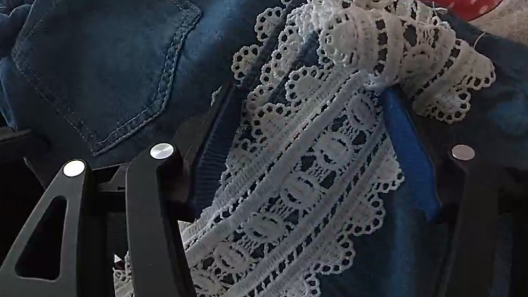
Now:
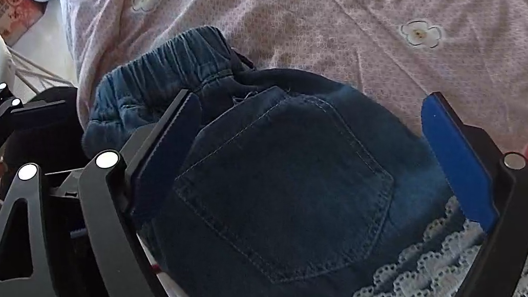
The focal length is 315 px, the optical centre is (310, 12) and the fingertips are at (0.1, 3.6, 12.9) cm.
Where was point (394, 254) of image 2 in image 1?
[200, 101]
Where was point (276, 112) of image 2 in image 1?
out of view
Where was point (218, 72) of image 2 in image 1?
out of view
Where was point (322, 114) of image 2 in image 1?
out of view
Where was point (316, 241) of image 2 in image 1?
[121, 96]
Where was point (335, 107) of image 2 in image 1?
out of view
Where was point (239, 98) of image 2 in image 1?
out of view
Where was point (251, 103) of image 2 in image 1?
out of view
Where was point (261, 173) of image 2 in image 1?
[80, 33]
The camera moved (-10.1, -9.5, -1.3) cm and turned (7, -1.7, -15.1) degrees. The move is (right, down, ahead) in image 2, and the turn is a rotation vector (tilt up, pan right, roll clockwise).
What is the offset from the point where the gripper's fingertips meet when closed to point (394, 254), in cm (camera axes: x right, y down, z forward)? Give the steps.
In image 1: (200, 101)
Lens distortion: too large to triangulate
Estimated depth ≈ 13.0 cm
Right of the camera ≈ 4.6 cm
Down from the camera ≈ 13.3 cm
From the fingertips = (right, down, depth) − fingertips = (4.6, 13.3, 13.0) − (0.1, 3.6, 12.9) = (4.5, 9.7, 0.1) cm
Is that point where the fingertips would close? no
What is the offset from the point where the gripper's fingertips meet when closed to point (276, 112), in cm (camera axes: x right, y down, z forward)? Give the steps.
In image 1: out of view, so can't triangulate
Estimated depth ≈ 17.3 cm
Right of the camera ≈ -2.0 cm
Down from the camera ≈ 5.7 cm
From the fingertips = (right, down, depth) − fingertips = (-2.0, 5.7, 17.3) − (0.1, 3.6, 12.9) = (-2.1, 2.1, 4.4) cm
Is that point where the fingertips would close? no
